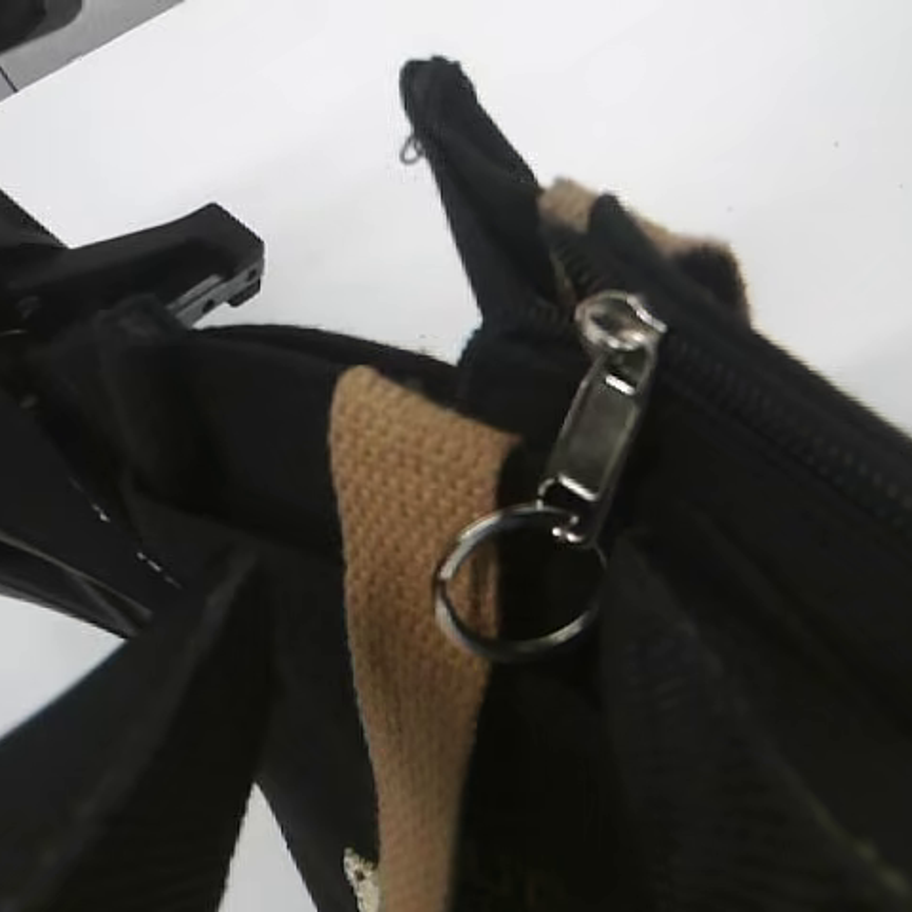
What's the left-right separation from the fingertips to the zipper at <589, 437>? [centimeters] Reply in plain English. The off-center distance of the zipper at <589, 437> from the gripper centerline is 1.7 centimeters right.
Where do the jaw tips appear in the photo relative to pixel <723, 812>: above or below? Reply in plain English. In the photo, the jaw tips are above pixel <723, 812>.
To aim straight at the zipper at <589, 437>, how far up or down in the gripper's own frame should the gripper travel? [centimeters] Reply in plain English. In the end effector frame, the vertical misalignment between the approach axis and the zipper at <589, 437> is 2.9 centimeters up.
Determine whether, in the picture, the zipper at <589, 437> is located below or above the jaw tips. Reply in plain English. The zipper at <589, 437> appears above the jaw tips in the picture.
